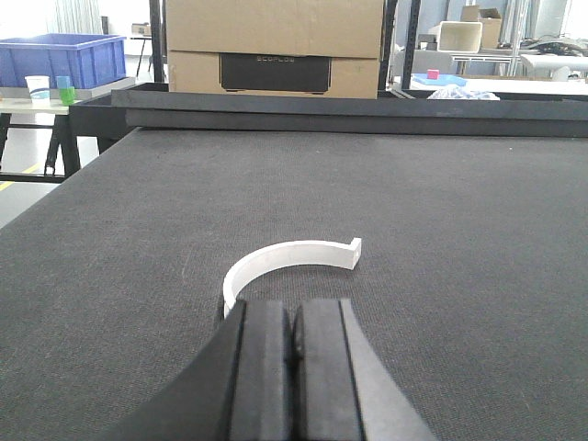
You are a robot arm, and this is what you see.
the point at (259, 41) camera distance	95.9cm
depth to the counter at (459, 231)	54.5cm
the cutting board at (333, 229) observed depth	cutting board not found
